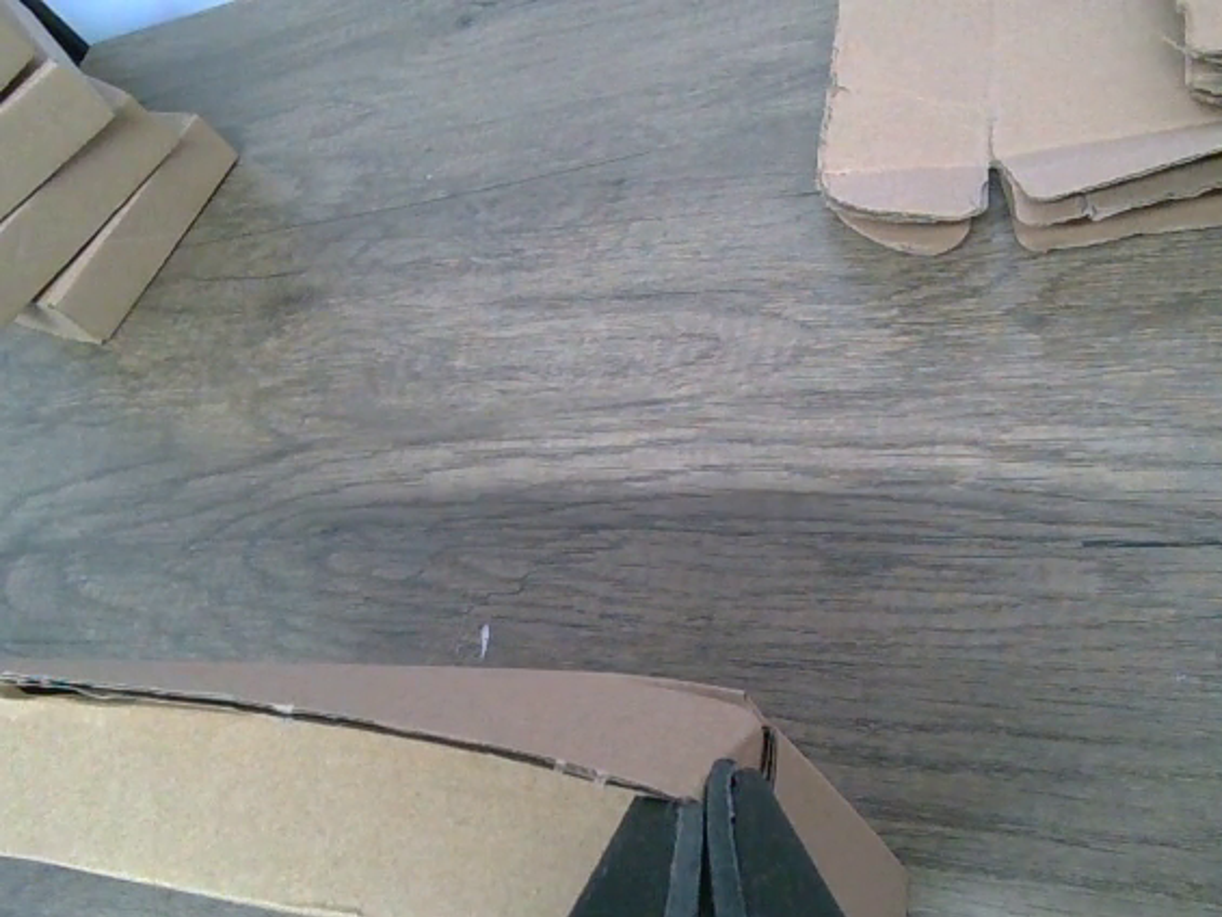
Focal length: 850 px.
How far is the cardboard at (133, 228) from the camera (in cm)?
46.3
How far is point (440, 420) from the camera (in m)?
0.338
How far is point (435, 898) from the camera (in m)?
0.111
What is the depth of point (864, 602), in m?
0.245
